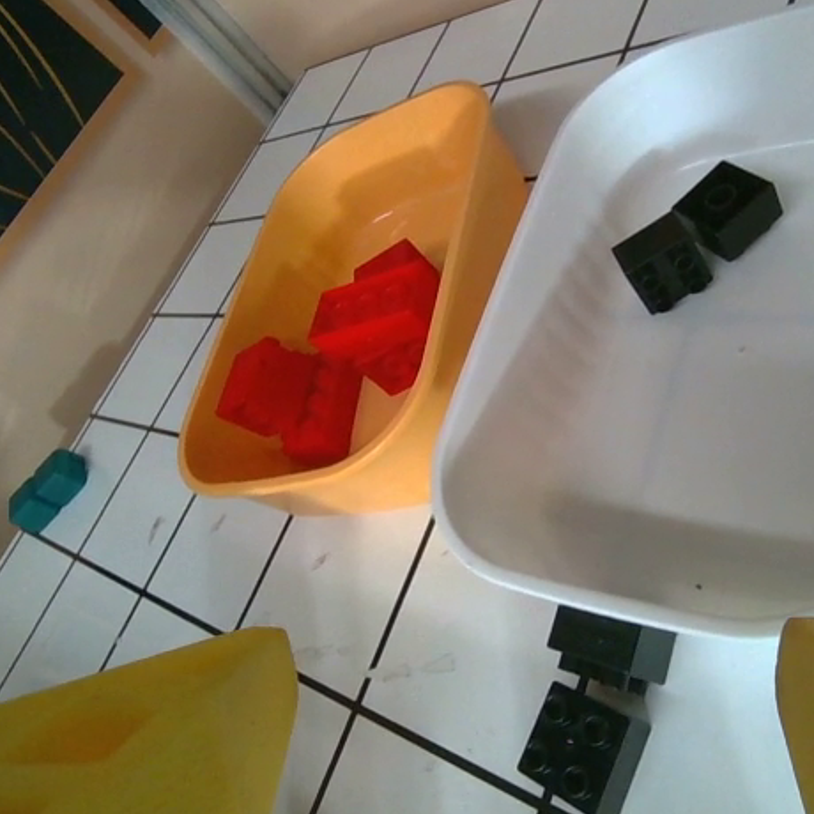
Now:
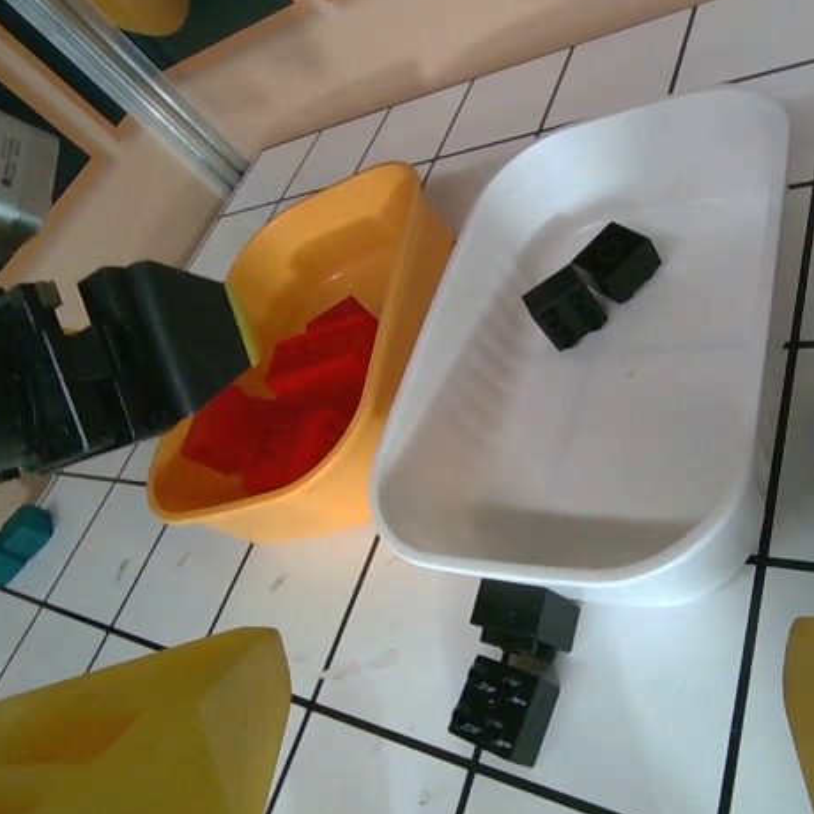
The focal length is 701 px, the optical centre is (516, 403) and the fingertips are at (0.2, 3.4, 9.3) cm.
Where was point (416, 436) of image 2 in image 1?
[486, 415]
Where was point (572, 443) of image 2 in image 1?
[668, 429]
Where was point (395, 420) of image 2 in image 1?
[461, 395]
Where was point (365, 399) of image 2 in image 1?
[425, 367]
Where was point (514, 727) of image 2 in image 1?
[598, 780]
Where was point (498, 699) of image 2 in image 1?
[579, 741]
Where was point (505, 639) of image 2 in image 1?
[589, 670]
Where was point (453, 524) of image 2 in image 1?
[525, 519]
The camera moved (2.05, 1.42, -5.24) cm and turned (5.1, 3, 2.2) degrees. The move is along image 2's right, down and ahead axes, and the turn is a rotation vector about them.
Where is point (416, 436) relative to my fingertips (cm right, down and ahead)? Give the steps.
In image 1: (486, 415)
Lens distortion: small
Without the rotation = (486, 415) rotated by (-5.1, -3, -2.2) degrees = (451, 480)
Disparity in y = 480 - 436 = 44 px
Pixels from centre = 480 - 403 = 77 px
Depth = (focal length * move down - pixels from centre * move ahead) / disparity = (701 * 1.42 - 77 * (-5.24)) / 44 = (995.42 - (-403.48)) / 44 = 1398.9 / 44 = 31.8 cm
Right of the camera = (x - centre x) * depth / focal length = (416 - 516) * 31.8 / 701 = -4.5 cm
Down from the camera = (y - centre y) * depth / focal length = (436 - 403) * 31.8 / 701 = 1.5 cm
Offset = (right, down, depth) - fingertips = (-4.5, 1.5, 31.8) - (0.2, 3.4, 9.3) = (-4.7, -1.9, 22.5) cm
Between the fingers? no
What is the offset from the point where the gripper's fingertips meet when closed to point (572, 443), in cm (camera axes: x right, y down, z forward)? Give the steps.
In image 1: (668, 429)
Lens distortion: small
Without the rotation = (668, 429) rotated by (-5.1, -3, -2.2) degrees = (633, 486)
Disparity in x = 633 - 572 = 61 px
Pixels from centre = 633 - 516 = 117 px
Depth = (focal length * move right - pixels from centre * move ahead) / disparity = (701 * 2.05 - 117 * (-5.24)) / 61 = (1437.05 - (-613.08)) / 61 = 2050.13 / 61 = 33.6 cm
Right of the camera = (x - centre x) * depth / focal length = (572 - 516) * 33.6 / 701 = 2.7 cm
Down from the camera = (y - centre y) * depth / focal length = (443 - 403) * 33.6 / 701 = 1.9 cm
Offset = (right, down, depth) - fingertips = (2.7, 1.9, 33.6) - (0.2, 3.4, 9.3) = (2.5, -1.5, 24.3) cm
Between the fingers? no
